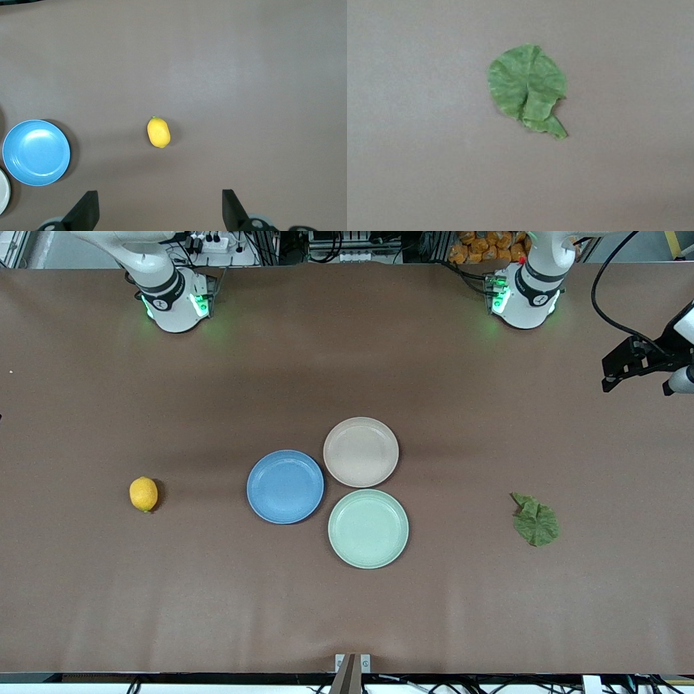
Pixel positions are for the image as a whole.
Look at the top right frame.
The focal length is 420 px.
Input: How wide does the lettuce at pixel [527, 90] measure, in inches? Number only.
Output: 4.3
